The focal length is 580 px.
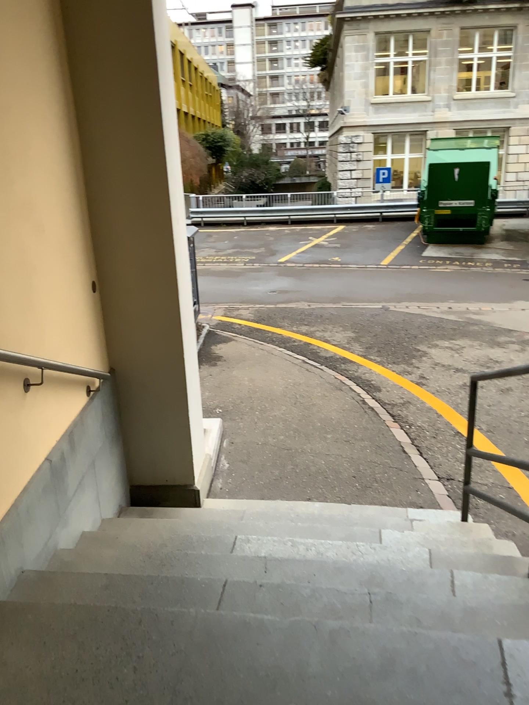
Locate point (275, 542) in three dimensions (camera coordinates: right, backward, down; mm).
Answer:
(58, -2756, 933)

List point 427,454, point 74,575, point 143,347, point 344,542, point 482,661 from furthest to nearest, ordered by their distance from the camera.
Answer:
point 427,454
point 143,347
point 344,542
point 74,575
point 482,661

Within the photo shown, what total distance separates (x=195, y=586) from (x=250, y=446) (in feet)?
8.80

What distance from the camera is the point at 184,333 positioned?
11.5 feet

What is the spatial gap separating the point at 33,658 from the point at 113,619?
0.79 feet

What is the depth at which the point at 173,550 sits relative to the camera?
255cm

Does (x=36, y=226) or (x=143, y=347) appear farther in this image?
(x=143, y=347)

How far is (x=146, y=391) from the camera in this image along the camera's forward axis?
361cm

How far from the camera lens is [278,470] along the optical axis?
4.36 meters

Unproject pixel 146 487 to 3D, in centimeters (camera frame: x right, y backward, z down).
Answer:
(-77, -384, 94)

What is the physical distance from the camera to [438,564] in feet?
8.33

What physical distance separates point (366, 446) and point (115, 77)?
3.17m

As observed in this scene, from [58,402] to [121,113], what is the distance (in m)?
1.58

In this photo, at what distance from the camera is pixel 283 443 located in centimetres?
477

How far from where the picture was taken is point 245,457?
4559mm

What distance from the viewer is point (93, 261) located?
336 cm

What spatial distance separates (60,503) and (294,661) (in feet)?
4.69

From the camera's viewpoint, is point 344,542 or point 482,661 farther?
point 344,542

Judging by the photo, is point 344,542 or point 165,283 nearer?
point 344,542

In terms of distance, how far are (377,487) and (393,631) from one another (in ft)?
7.70

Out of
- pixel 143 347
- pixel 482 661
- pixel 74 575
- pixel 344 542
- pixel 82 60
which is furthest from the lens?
pixel 143 347

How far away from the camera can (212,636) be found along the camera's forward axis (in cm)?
168

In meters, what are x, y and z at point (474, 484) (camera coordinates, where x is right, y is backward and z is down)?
(1.49, -4.14, 0.99)
